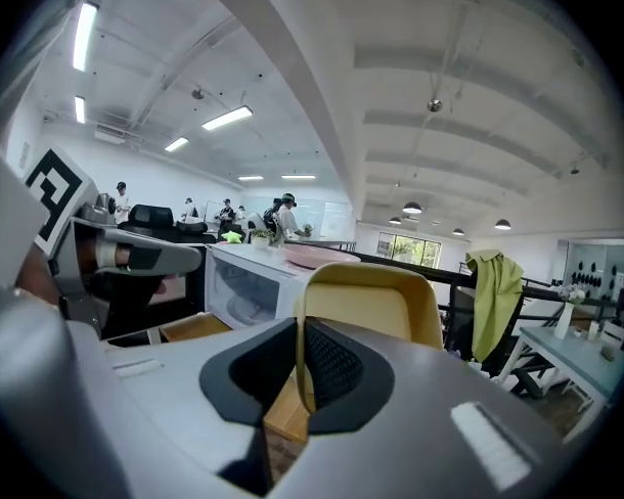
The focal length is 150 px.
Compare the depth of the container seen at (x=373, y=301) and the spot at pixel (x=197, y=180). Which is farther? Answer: The spot at pixel (x=197, y=180)
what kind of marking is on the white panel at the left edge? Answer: a black and white square fiducial-style marker
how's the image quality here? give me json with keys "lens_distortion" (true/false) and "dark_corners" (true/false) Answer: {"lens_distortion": true, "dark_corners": true}
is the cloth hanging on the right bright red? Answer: no, it's yellow-green
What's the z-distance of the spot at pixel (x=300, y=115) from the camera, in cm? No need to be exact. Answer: 260 cm
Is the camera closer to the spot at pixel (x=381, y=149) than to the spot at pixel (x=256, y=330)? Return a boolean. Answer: False
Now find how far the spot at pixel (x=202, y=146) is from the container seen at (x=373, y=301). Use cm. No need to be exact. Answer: 589 cm
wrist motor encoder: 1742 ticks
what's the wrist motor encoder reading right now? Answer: 1742 ticks
